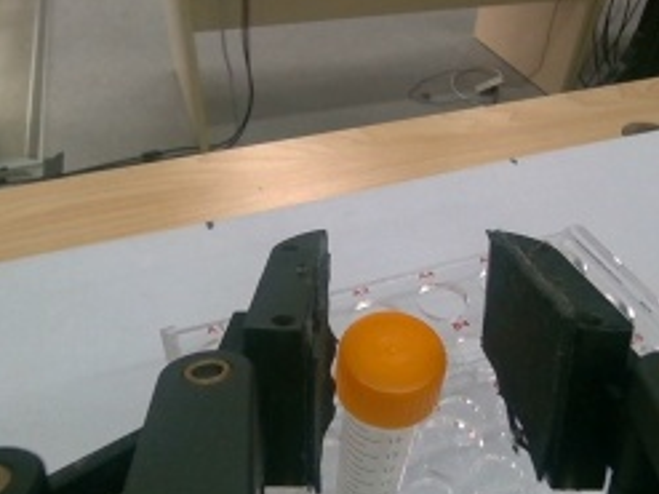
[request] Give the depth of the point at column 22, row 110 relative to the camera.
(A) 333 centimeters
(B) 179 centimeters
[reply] B
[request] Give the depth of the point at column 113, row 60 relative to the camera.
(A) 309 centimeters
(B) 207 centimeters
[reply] B
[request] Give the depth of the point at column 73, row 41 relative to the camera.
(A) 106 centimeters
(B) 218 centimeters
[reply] B
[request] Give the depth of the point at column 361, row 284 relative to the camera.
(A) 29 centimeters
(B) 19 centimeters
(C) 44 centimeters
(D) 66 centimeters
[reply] A
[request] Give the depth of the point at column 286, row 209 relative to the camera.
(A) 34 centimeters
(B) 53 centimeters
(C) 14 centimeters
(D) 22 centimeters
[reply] A
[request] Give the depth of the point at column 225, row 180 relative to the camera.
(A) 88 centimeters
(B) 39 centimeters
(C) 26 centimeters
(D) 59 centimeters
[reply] B
